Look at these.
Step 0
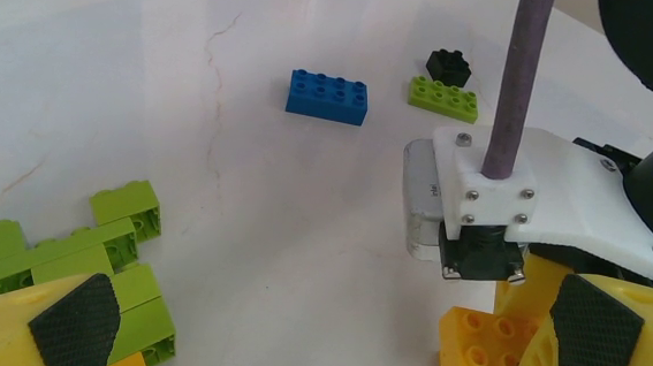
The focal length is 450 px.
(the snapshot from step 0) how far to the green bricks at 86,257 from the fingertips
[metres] ~0.17 m
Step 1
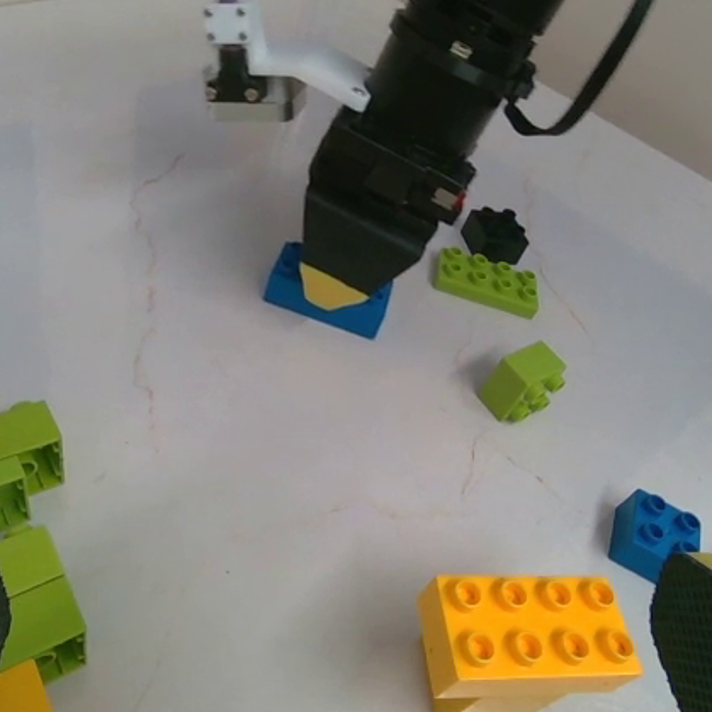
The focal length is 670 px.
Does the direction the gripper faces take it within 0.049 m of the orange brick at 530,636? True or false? false
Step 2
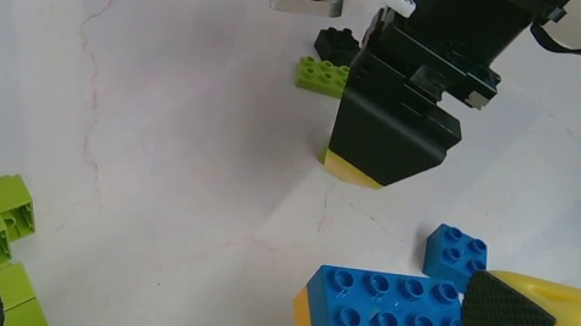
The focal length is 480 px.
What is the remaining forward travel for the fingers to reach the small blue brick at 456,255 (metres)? ~0.16 m
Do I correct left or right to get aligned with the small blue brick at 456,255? right
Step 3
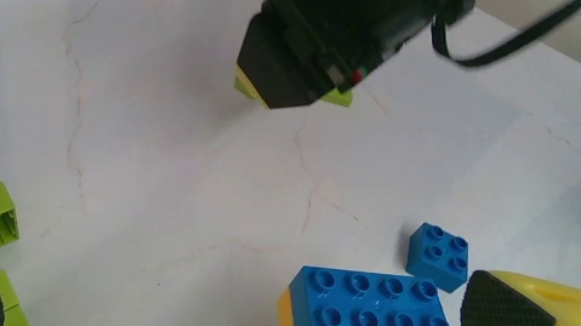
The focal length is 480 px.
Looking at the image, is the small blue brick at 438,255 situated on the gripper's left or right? right
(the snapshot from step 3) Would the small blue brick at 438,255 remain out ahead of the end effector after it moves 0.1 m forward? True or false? true
